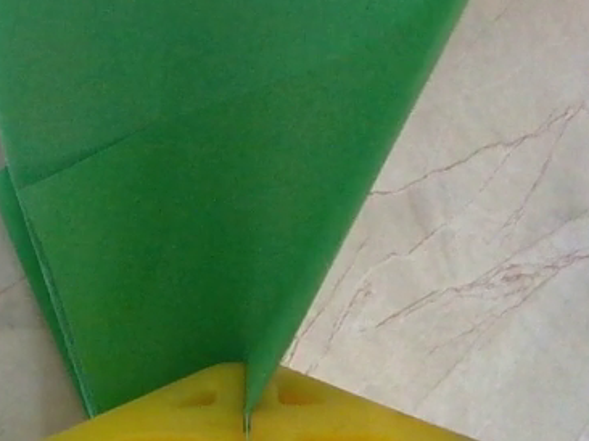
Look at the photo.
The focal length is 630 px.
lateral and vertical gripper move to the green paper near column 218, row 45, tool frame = 0.4cm left / 4.6cm up
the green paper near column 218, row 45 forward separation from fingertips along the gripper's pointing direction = 2.4cm
